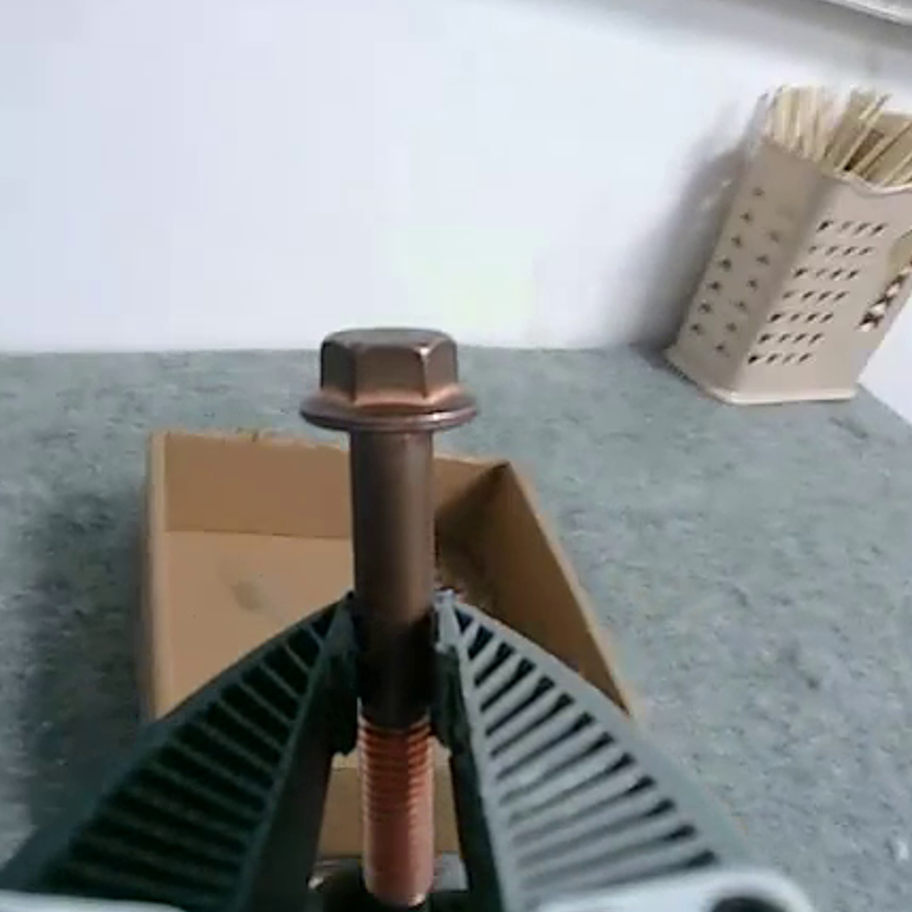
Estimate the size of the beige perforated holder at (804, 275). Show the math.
Physical span ≈ 15.5 cm
Opposite edges: (747, 403), (859, 181)
Span in the image = √((859 - 747)² + (403 - 181)²) = 249 px
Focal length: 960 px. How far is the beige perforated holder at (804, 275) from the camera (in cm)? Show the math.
Depth = focal length · physical span / span in the image = 960 · 15.5 / 249 = 59.8 cm
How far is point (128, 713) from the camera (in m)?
0.318
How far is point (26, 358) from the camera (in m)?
0.464
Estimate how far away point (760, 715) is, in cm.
40.3
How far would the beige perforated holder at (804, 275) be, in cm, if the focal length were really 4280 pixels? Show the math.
Depth = focal length · physical span / span in the image = 4280 · 15.5 / 249 = 266.4 cm
